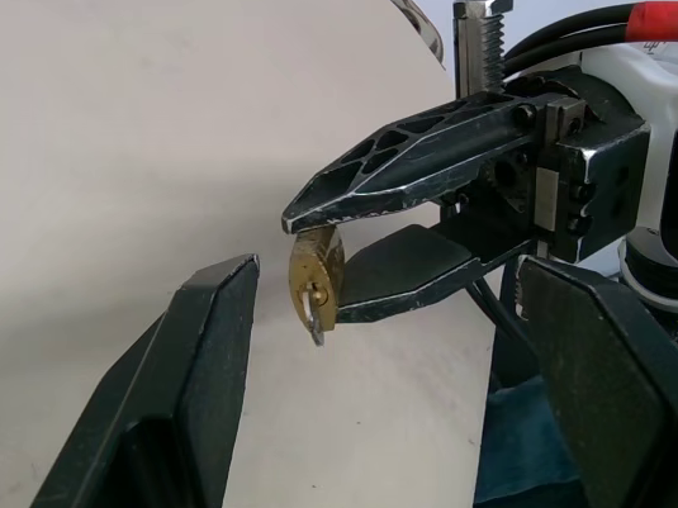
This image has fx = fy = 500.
Which of the surface at column 385, row 276 and the surface at column 197, row 223 is at the front, depth-wise? Tell me briefly.
The surface at column 385, row 276, it seems.
From the camera's viewpoint, is the surface at column 549, row 380 closer in than the surface at column 350, row 189?
yes
In this picture, how far from the camera is the surface at column 626, row 324? Tell me briefly.
7.1 centimeters or so.
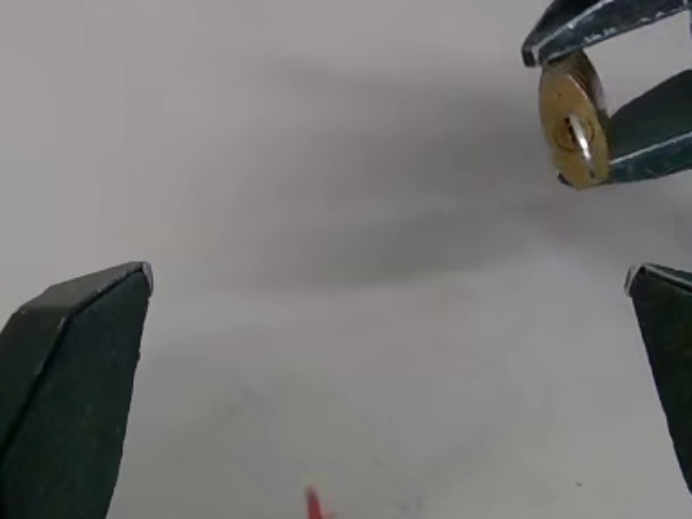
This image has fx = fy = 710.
Which of the surface at column 119, row 429 and the surface at column 557, row 118 is at the front, depth-wise? Tell me briefly.
The surface at column 119, row 429, it seems.
From the camera's viewpoint, is the surface at column 573, row 27 closer in than the surface at column 105, row 462?
no
In this picture, how far from the camera is the surface at column 251, row 274? Tell me briefly.
20.6 centimeters or so.
